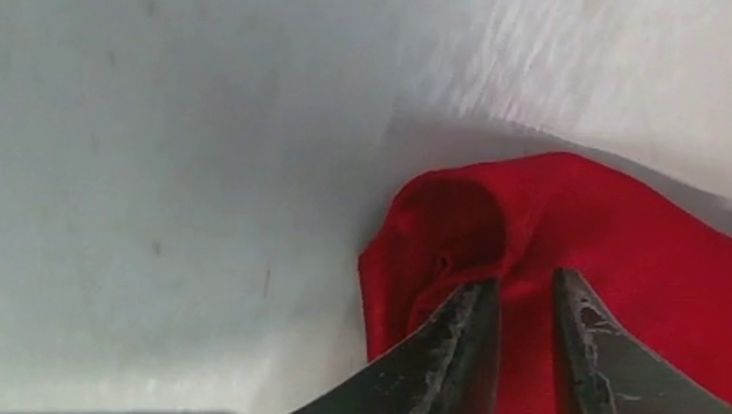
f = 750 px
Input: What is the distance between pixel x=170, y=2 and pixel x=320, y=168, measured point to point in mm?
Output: approx. 35 millimeters
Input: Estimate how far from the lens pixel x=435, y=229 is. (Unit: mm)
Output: approx. 137 millimeters
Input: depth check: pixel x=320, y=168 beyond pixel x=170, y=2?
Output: yep
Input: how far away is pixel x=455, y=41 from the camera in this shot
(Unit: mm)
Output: approx. 122 millimeters
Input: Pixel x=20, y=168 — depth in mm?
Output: approx. 106 millimeters
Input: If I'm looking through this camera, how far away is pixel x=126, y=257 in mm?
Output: approx. 119 millimeters
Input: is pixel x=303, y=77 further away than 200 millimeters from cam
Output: nope
